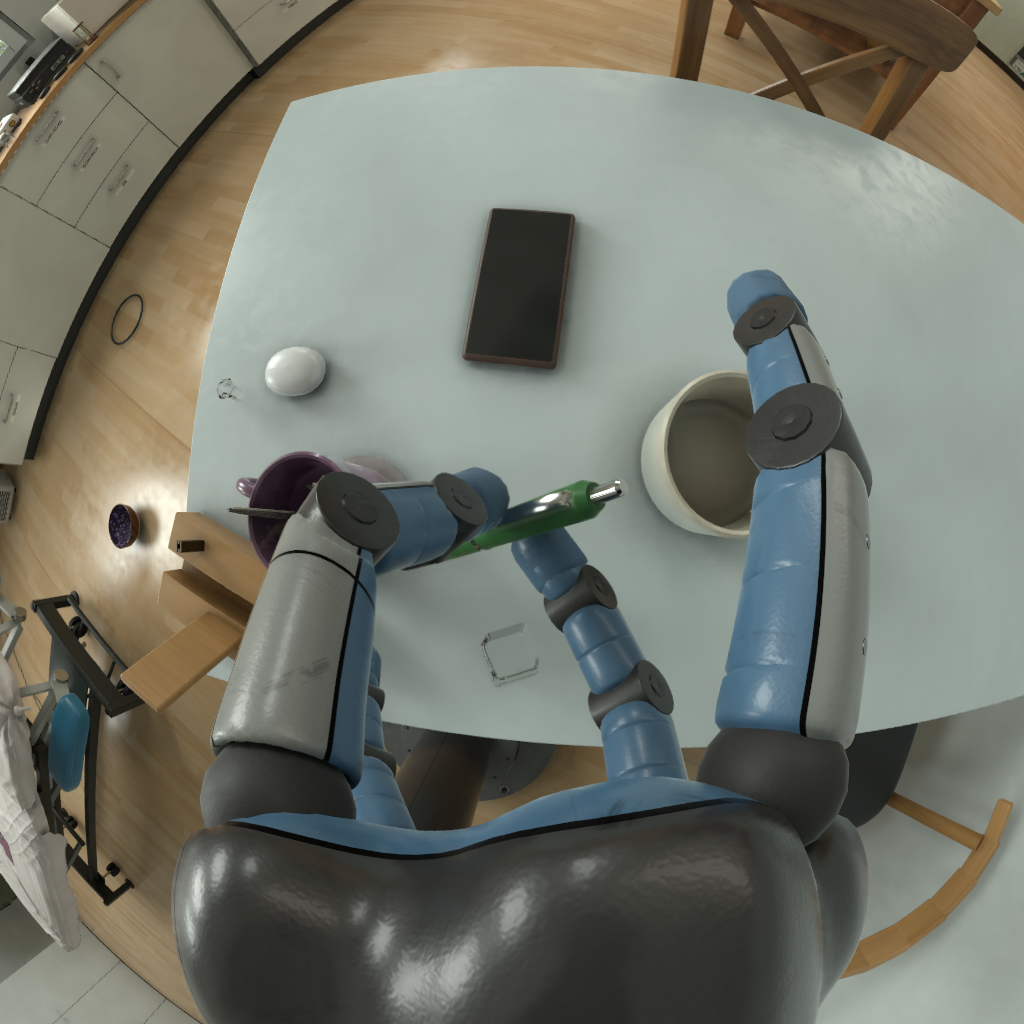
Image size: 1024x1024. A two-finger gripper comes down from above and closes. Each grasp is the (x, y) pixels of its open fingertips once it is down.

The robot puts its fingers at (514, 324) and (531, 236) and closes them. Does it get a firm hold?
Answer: No

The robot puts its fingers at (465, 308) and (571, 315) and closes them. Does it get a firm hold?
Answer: Yes

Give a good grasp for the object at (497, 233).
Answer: [[470, 280], [575, 290]]

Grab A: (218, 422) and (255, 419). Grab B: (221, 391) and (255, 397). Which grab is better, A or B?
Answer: B

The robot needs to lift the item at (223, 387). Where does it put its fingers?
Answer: [[237, 410], [240, 375]]

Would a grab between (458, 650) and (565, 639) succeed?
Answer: Yes

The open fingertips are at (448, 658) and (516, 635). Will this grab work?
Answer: No

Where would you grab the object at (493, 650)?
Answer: [[478, 660], [546, 637]]

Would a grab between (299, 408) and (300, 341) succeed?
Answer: Yes

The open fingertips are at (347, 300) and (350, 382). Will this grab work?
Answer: No

